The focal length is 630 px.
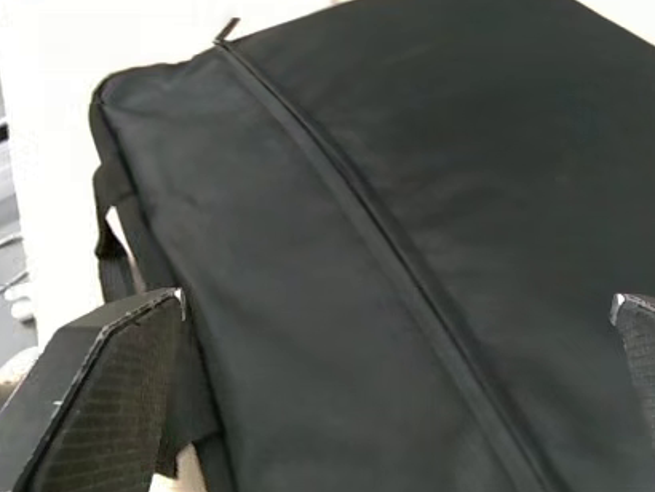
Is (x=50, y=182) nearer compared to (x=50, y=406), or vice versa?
(x=50, y=406)

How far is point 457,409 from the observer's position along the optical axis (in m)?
0.199

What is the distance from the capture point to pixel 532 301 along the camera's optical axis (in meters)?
0.219

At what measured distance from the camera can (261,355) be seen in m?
0.228

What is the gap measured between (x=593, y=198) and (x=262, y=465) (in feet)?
0.537

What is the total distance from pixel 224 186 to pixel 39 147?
0.680 ft

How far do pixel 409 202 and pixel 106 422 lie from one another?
0.658 feet

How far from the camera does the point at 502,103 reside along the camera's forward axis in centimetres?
30.3

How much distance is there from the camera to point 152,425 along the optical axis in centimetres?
8.8

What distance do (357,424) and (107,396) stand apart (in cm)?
14.3

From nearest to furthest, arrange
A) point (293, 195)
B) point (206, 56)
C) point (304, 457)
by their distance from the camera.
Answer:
point (304, 457)
point (293, 195)
point (206, 56)

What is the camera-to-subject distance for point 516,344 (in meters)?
0.208

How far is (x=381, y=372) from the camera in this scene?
0.700 feet

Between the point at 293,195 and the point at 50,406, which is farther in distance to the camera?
the point at 293,195

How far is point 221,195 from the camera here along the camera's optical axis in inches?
11.34

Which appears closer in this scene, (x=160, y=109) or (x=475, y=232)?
(x=475, y=232)

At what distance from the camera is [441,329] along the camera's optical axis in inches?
8.51

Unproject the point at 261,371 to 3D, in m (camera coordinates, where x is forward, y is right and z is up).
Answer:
(0.224, -0.024, -0.045)

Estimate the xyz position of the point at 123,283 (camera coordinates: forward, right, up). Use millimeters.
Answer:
(305, -99, -19)

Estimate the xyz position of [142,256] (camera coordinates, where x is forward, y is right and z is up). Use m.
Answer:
(0.284, -0.083, -0.005)

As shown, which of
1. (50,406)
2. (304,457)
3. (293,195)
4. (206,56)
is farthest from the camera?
(206,56)

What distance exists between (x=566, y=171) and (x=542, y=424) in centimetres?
11.8
